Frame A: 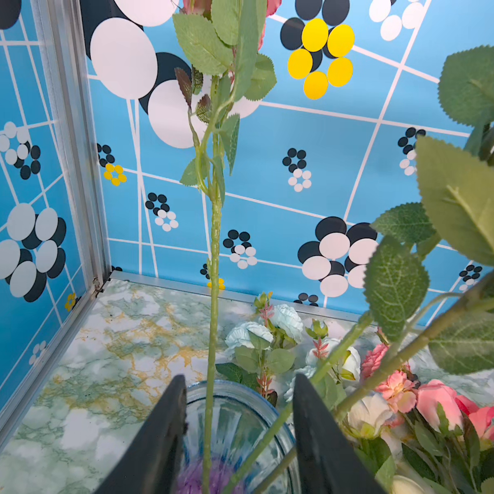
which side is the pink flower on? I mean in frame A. right
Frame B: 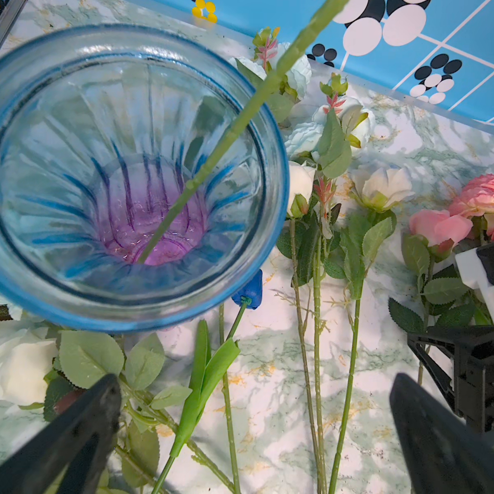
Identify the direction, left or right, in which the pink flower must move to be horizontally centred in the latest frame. left
